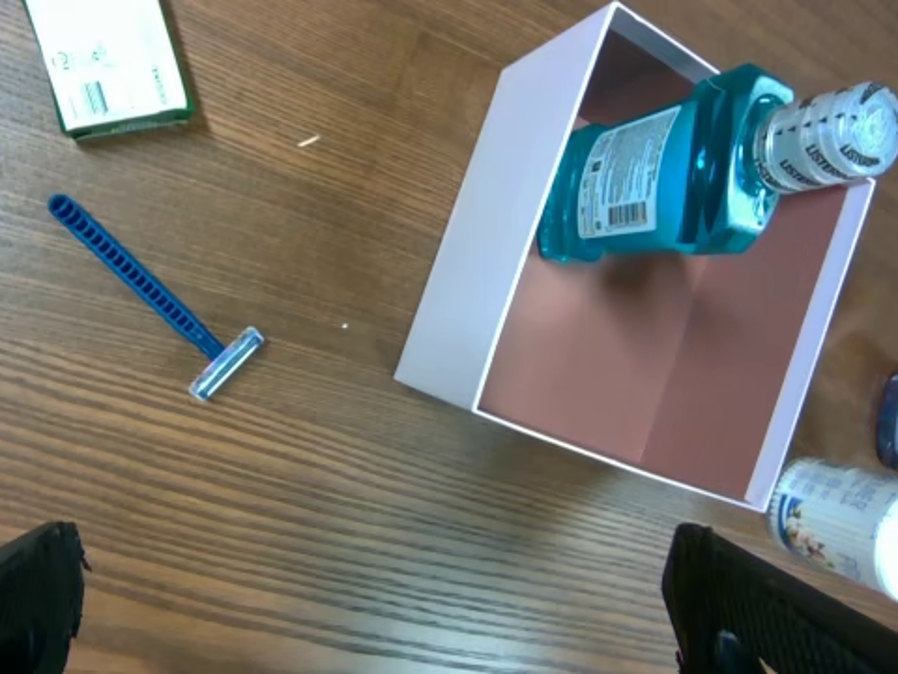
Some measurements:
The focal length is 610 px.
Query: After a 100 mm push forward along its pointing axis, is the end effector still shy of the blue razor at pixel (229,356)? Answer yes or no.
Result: yes
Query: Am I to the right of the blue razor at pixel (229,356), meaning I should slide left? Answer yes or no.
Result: yes
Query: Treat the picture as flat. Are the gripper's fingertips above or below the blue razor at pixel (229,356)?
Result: In the picture, the gripper's fingertips are below the blue razor at pixel (229,356).
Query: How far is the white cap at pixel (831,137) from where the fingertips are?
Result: The gap is 8.5 in.
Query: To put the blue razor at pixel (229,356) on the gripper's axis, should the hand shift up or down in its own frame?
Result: Move the gripper down.
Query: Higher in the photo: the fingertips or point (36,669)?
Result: In the photo, the fingertips appear higher than point (36,669).
